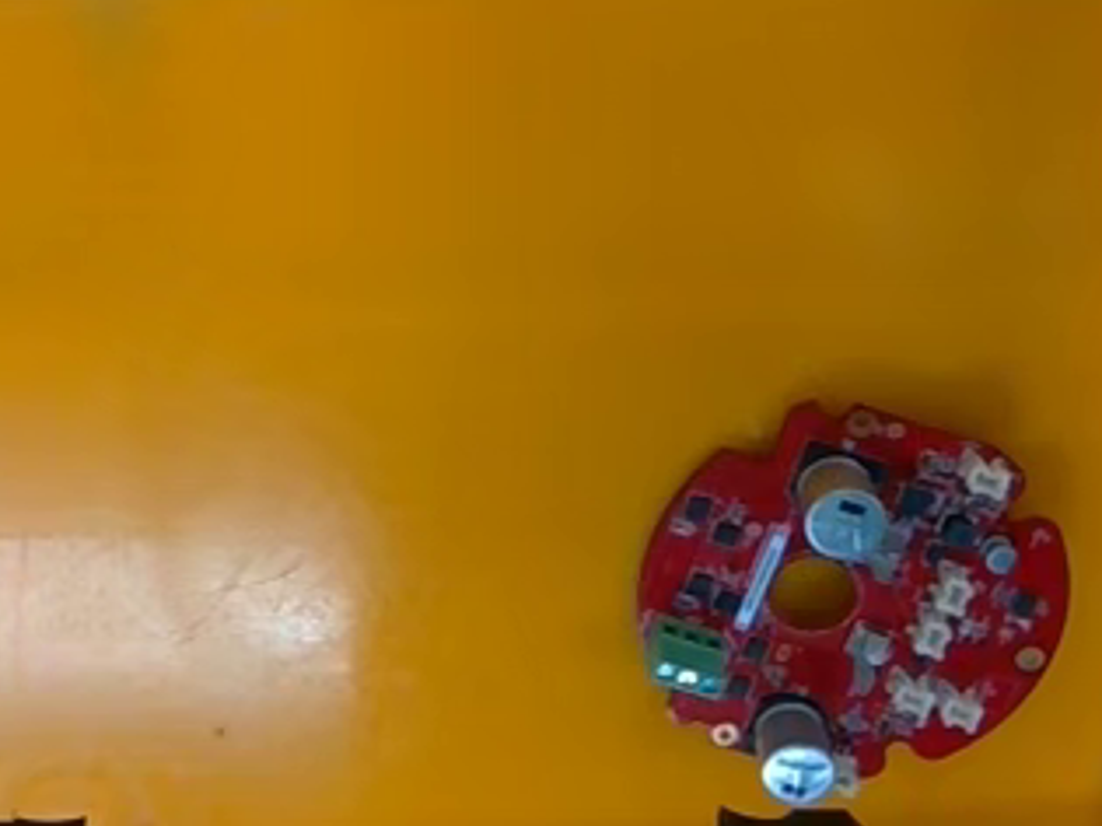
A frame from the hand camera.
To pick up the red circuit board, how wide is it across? 91 mm
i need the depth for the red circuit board 294 mm
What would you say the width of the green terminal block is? 18 mm
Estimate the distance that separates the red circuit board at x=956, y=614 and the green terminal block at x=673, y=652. 61 mm
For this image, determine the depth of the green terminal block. 301 mm
